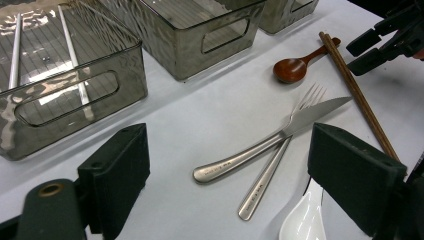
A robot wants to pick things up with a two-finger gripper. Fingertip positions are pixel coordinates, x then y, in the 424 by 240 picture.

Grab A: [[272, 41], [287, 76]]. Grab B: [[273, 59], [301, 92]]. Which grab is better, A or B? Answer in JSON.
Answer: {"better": "B", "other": "finger_hits_object"}

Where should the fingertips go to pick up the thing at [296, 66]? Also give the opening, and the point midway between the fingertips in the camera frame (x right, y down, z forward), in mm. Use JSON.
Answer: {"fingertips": [[269, 60], [306, 91]], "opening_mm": 74, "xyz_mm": [109, -66, 313]}

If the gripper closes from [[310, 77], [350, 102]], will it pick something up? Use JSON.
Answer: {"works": false, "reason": "off_balance"}

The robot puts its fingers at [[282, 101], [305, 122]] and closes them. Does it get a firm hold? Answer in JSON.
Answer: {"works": false, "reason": "finger_hits_object"}

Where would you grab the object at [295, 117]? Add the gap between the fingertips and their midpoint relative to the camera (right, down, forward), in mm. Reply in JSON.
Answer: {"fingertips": [[292, 107], [317, 132]], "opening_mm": 44, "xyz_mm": [116, -1, 270]}

